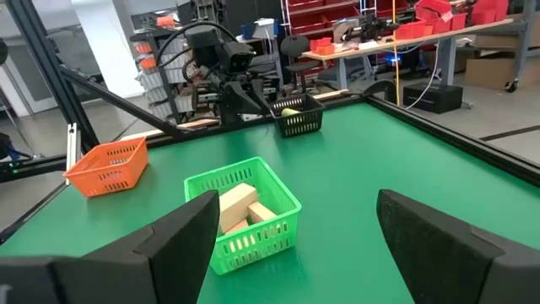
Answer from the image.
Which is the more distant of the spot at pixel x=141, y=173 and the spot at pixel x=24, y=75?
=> the spot at pixel x=24, y=75
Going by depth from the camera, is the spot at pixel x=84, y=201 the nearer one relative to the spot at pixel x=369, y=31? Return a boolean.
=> true
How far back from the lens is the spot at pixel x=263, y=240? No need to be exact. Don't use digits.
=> eleven inches
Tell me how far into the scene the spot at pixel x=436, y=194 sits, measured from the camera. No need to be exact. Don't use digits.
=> thirteen inches
